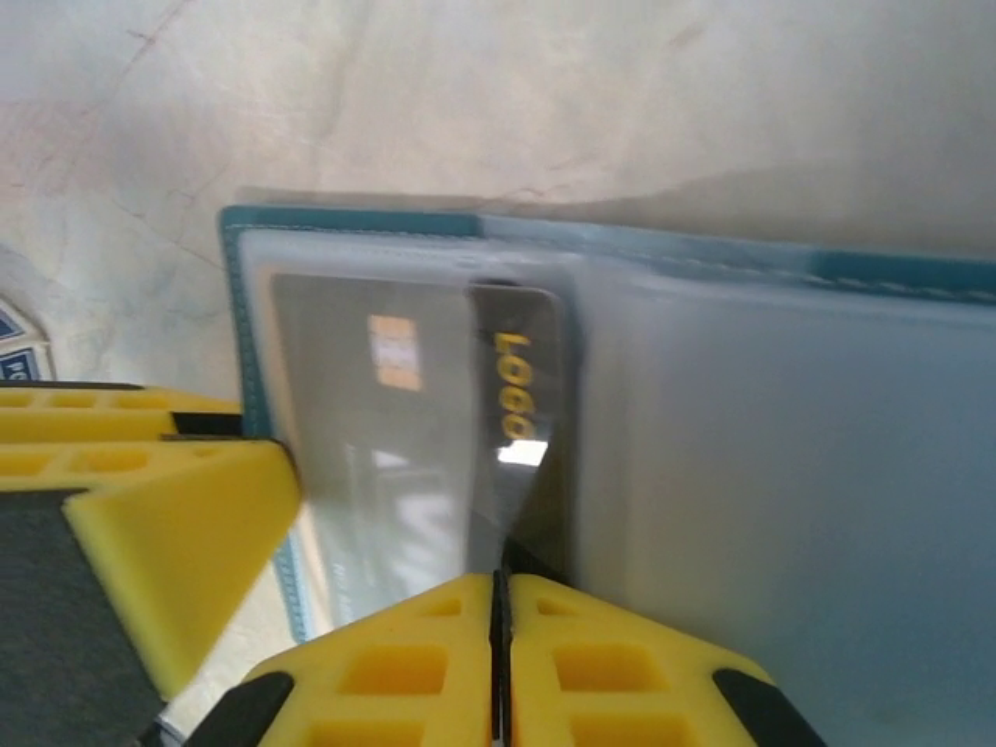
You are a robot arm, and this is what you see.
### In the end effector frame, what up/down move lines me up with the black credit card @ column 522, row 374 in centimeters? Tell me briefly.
Jog 3.7 centimetres up.

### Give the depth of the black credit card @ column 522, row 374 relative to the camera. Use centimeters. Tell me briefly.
Around 8.0 centimetres.

